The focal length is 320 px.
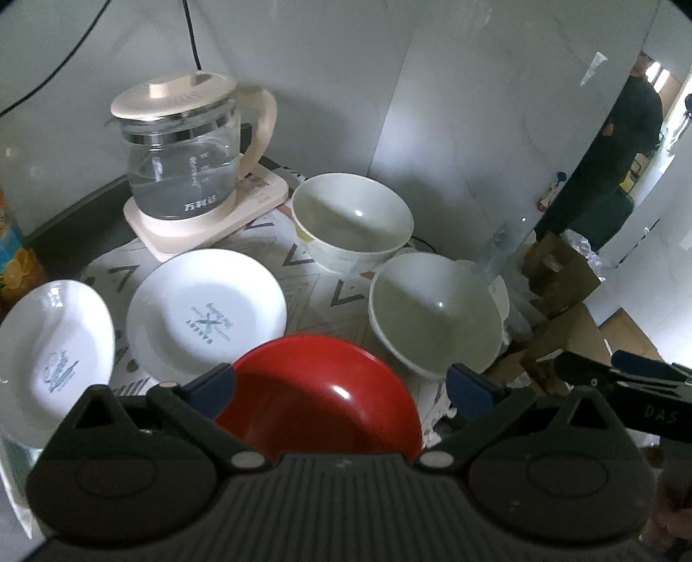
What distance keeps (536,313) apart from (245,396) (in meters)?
1.044

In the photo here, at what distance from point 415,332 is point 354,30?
654 mm

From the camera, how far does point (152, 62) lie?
11.86 inches

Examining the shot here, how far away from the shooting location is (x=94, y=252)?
1.135 feet

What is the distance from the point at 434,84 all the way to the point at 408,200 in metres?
0.425

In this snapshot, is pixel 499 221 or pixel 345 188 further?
pixel 499 221

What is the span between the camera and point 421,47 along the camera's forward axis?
0.720 metres

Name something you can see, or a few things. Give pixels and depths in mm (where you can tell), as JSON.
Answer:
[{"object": "patterned cloth", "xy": [302, 263], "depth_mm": 416}, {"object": "red plate", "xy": [325, 410], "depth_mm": 283}, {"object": "glass kettle", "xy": [185, 147]}]

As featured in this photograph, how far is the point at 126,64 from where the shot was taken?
0.272 metres

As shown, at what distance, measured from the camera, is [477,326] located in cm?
34.8

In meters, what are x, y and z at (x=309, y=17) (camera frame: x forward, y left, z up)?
(0.441, 0.060, 0.507)

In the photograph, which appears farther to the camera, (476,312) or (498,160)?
(498,160)

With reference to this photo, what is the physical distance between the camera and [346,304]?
38.8 cm

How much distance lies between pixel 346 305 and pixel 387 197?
16.1 centimetres

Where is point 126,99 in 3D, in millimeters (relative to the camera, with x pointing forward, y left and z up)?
(250, 239, 209)

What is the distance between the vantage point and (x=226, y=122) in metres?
0.309

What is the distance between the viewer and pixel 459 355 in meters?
0.343

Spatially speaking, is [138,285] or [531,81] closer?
[138,285]
